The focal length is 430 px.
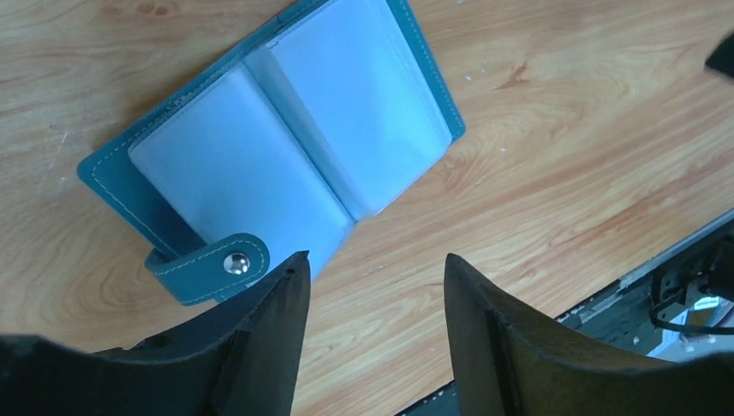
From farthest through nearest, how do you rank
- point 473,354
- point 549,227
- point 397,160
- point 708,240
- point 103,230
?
point 708,240 → point 549,227 → point 397,160 → point 103,230 → point 473,354

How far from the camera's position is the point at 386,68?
7.90 inches

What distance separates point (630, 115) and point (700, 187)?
15.3 centimetres

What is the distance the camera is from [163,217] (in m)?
0.17

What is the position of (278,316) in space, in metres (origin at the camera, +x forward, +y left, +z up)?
(0.097, 0.020, -0.025)

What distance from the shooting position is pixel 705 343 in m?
0.46

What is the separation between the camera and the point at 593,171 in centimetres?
31.4

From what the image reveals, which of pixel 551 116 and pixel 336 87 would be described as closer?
pixel 336 87

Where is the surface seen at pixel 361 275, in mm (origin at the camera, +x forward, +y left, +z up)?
(245, 3, -39)

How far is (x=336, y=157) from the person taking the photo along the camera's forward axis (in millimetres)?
201

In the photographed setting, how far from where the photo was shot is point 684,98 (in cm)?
33.9

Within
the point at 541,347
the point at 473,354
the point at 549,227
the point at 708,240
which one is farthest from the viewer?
the point at 708,240

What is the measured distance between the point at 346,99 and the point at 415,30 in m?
0.05

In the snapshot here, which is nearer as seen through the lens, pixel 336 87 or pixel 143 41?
pixel 143 41

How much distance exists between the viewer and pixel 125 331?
19.5 cm

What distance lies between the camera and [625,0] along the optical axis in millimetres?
275

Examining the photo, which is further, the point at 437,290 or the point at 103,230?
the point at 437,290

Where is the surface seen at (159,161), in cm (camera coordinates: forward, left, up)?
(15.1, 7.3, 1.6)

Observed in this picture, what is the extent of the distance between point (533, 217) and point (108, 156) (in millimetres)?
256

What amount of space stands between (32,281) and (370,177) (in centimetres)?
14.9

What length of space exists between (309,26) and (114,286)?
0.14 m

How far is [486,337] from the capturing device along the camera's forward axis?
0.284 feet

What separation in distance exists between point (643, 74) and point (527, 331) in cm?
31.0
